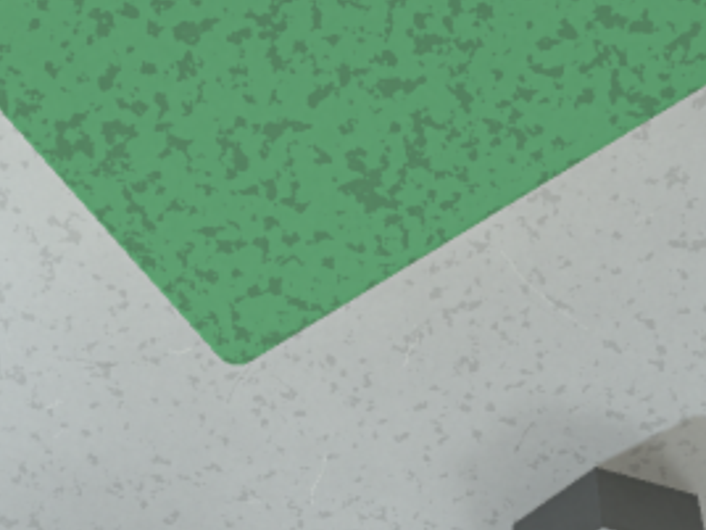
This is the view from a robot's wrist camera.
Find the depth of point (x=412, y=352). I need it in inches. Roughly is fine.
10 in
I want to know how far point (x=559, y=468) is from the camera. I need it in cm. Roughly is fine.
27 cm
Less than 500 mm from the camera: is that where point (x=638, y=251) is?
yes
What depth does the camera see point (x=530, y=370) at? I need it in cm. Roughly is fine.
26 cm
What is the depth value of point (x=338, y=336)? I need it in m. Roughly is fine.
0.26 m
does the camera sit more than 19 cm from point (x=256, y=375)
yes
